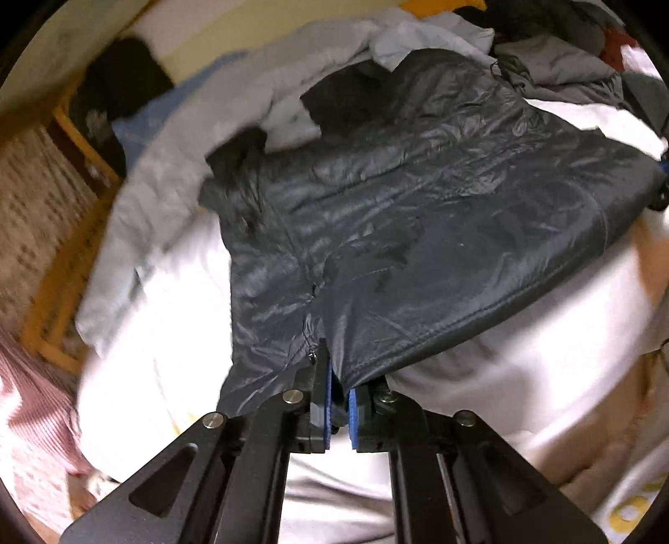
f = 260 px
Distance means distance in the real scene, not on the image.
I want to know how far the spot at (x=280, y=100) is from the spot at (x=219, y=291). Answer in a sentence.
The distance of the spot at (x=280, y=100) from the spot at (x=219, y=291) is about 56.5 cm.

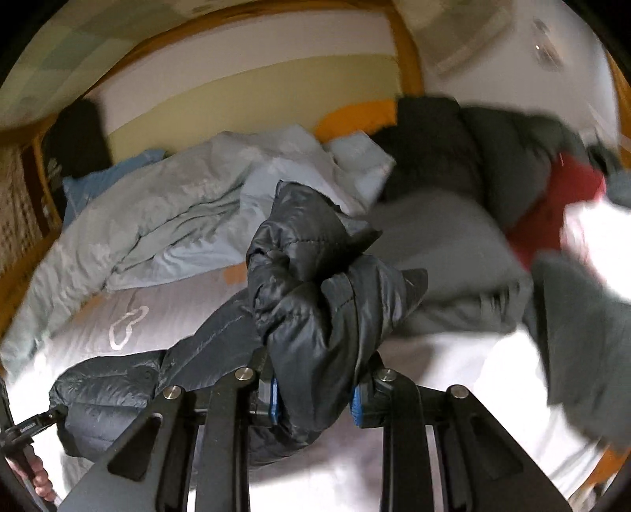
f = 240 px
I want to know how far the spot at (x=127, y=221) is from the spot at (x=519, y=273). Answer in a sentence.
The distance of the spot at (x=127, y=221) from the spot at (x=519, y=273) is about 88.7 cm.

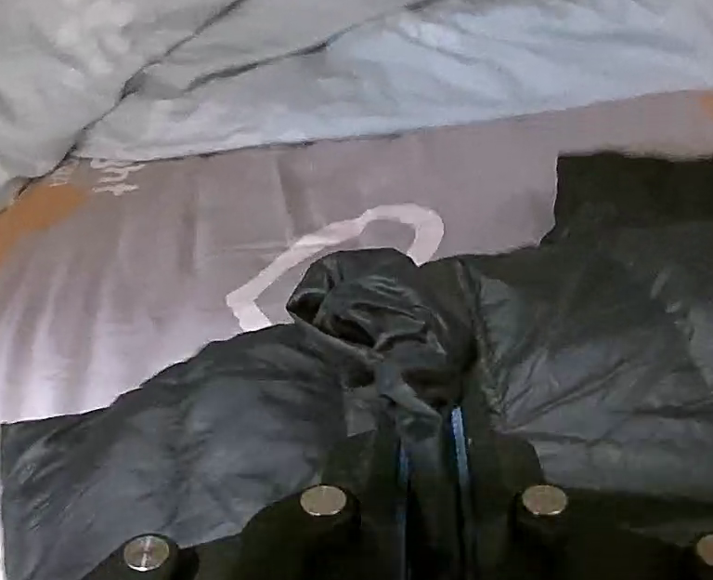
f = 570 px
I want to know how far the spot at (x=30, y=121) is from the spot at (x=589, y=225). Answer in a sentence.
The distance of the spot at (x=30, y=121) from the spot at (x=589, y=225) is about 42.0 cm.

